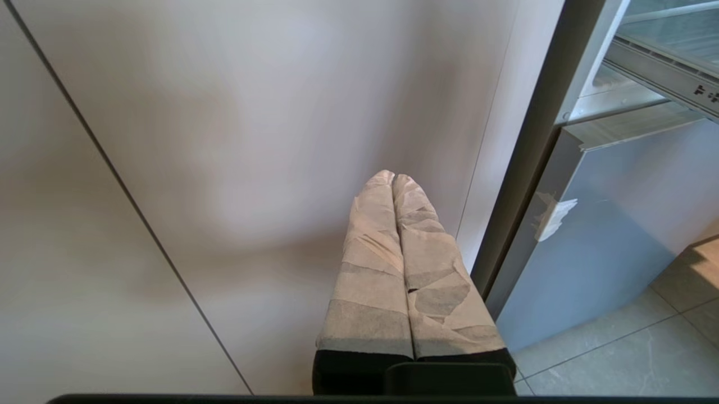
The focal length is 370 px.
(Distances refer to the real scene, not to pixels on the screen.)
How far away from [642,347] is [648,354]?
0.89 inches

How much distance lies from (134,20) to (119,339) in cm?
42.4

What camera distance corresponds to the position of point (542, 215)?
59.1cm

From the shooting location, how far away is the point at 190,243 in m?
0.43

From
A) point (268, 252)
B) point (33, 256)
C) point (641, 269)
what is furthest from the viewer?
point (641, 269)

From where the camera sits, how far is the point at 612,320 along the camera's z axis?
1.15 meters

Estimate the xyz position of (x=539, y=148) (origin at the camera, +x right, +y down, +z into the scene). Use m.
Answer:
(0.278, -0.089, 0.557)

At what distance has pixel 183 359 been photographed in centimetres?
59.1

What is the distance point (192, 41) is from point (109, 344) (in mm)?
434

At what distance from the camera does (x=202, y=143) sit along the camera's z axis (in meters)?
0.35

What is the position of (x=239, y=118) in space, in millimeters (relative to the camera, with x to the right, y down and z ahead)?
(-113, -84, 346)

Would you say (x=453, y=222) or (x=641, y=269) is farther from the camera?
(x=641, y=269)

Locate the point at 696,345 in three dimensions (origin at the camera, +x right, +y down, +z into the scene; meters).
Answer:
(1.019, 0.420, 1.086)

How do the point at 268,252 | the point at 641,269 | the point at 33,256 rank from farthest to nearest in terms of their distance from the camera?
the point at 641,269, the point at 268,252, the point at 33,256

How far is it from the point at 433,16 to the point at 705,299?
4.699 feet

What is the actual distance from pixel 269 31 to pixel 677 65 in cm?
47.9

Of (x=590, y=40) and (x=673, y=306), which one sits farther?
(x=673, y=306)

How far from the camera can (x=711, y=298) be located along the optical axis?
1183 millimetres

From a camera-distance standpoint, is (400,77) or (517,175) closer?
(400,77)

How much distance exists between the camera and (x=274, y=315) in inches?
23.88

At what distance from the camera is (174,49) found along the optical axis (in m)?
0.29

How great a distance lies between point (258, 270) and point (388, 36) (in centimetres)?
34.2

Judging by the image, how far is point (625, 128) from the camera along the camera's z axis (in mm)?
519
